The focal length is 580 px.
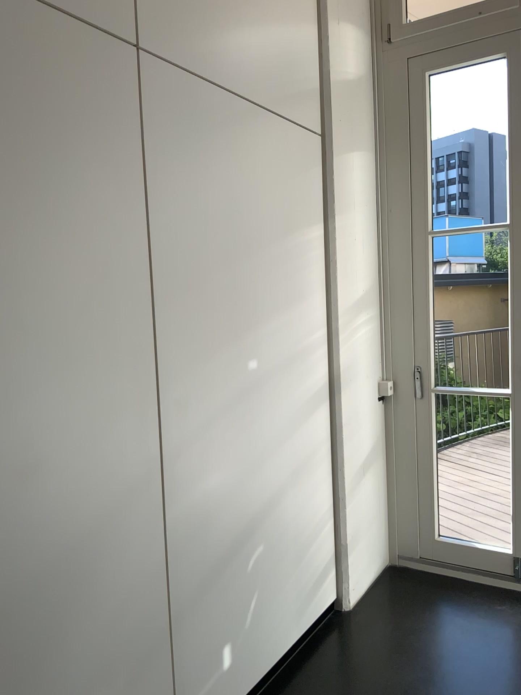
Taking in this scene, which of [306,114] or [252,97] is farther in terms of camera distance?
[306,114]

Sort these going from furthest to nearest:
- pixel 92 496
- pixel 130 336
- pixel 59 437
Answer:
pixel 130 336, pixel 92 496, pixel 59 437

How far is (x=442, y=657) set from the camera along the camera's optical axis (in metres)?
2.28

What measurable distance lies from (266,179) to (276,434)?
966 millimetres

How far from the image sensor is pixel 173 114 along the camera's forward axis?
1706 mm

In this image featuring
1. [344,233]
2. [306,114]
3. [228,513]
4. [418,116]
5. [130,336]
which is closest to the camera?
[130,336]

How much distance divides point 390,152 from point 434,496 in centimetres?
177

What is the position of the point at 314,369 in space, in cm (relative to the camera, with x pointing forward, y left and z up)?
(252, -23, -10)

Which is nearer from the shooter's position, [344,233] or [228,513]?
[228,513]

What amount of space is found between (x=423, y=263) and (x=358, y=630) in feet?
5.65

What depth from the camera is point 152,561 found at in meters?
1.64

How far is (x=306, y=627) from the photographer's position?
2.43 metres

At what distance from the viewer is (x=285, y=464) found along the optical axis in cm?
229

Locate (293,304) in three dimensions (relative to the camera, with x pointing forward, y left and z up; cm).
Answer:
(234, -13, 17)

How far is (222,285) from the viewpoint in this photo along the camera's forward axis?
192cm

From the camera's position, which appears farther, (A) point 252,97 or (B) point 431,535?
(B) point 431,535

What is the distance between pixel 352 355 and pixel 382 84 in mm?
1361

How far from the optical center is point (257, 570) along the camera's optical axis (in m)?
2.12

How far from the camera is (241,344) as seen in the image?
6.65 feet

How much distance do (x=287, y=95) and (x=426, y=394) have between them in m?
1.57

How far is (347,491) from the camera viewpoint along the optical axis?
8.84 feet

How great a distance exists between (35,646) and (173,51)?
5.30ft

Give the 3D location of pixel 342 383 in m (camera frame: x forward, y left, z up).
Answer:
(2.66, -0.37, -0.17)
